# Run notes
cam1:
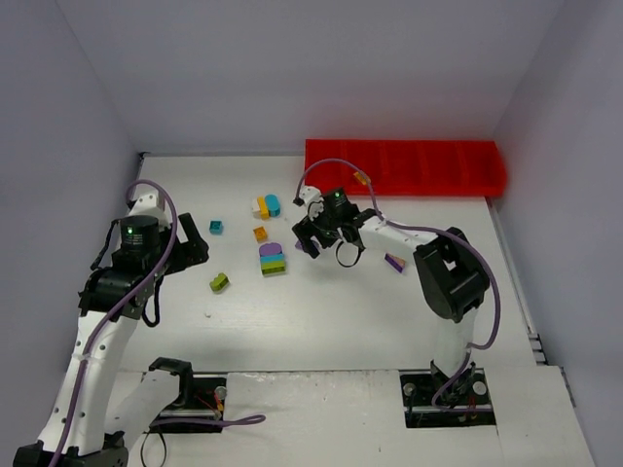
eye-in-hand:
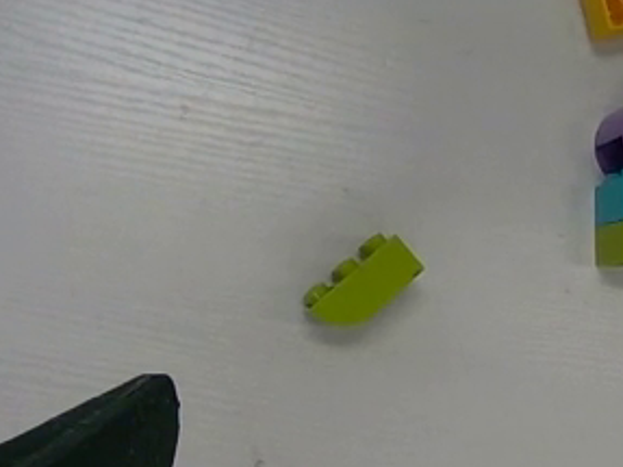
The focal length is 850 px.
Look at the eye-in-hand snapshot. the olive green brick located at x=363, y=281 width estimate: 2.5 cm.
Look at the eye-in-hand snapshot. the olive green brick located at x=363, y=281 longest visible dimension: 4.7 cm.
